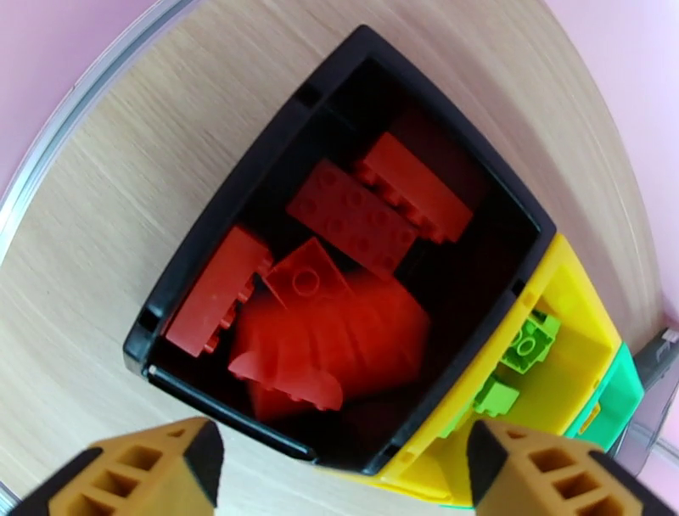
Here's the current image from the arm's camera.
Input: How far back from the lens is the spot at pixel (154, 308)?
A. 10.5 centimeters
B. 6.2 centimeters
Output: A
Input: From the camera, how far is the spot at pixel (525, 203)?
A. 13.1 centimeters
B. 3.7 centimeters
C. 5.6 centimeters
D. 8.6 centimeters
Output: A
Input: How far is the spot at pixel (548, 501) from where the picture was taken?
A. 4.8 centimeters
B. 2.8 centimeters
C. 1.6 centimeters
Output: A
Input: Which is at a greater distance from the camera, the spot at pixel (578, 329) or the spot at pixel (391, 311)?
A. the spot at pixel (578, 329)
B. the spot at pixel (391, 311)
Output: A
